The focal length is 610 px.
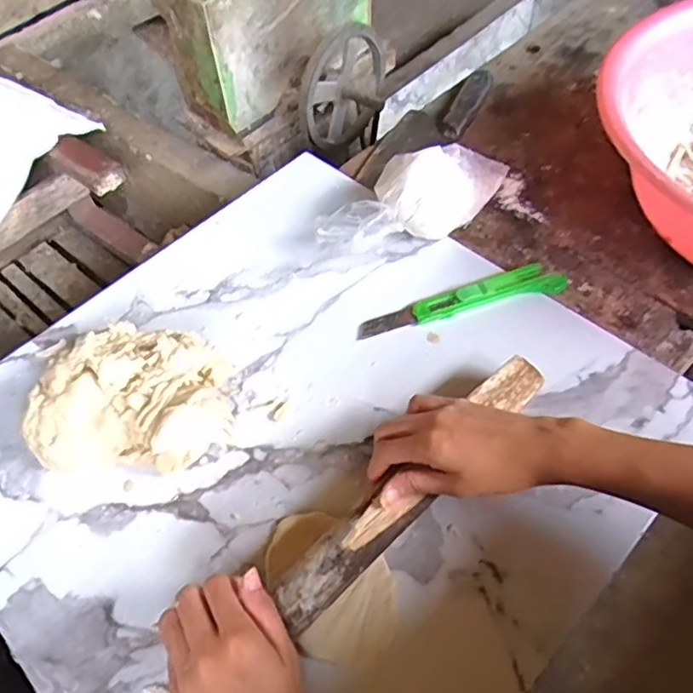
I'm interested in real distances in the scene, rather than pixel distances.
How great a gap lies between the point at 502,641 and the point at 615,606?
37.84 inches

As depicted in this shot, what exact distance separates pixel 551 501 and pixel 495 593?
0.265 feet

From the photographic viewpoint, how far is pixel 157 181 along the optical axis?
1.100 metres

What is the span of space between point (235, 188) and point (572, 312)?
66.3cm

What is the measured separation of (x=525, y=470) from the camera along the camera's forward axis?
1.268 feet

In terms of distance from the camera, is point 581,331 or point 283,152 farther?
point 283,152

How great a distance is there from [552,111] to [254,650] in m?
0.647

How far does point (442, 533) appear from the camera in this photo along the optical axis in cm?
44.0

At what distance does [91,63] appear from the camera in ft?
5.161

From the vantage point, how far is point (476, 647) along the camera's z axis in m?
0.397

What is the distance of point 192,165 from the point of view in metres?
1.033

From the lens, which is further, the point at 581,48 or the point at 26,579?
the point at 581,48

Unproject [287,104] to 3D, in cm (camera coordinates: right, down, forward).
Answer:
(-10.0, -40.9, 102.4)

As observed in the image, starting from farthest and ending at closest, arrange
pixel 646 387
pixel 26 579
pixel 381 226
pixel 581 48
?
pixel 581 48, pixel 381 226, pixel 646 387, pixel 26 579

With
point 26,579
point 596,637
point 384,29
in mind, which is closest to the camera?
point 26,579

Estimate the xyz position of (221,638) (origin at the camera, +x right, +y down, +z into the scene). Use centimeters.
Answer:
(-7.1, 16.7, 34.6)

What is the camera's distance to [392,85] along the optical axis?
6.602ft

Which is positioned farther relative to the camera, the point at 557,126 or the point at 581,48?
the point at 581,48

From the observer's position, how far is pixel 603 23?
0.856m

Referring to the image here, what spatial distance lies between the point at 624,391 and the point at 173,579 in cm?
37.7

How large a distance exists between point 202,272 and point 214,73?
465 mm

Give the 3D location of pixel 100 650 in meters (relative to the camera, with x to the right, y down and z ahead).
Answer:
(-0.167, 0.206, 0.411)

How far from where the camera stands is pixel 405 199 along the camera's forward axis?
0.559 metres
